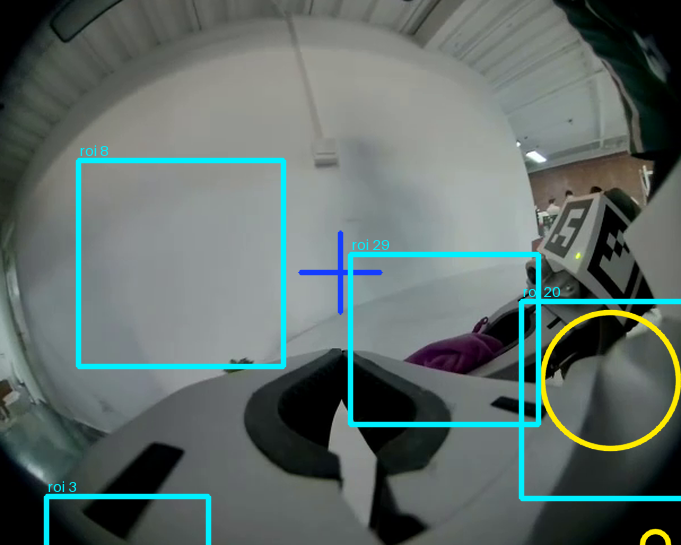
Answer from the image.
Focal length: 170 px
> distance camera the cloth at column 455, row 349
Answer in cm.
12.8
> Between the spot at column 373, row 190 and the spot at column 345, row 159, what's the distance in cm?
15.9
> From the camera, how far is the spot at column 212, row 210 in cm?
47.8
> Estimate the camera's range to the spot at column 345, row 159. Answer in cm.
56.8
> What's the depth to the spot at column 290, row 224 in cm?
55.2
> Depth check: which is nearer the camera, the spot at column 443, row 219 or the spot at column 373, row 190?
spot at column 373, row 190
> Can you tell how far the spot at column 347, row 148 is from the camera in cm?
56.3
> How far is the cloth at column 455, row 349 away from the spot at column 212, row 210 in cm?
70.0
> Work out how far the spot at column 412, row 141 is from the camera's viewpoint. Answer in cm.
62.9
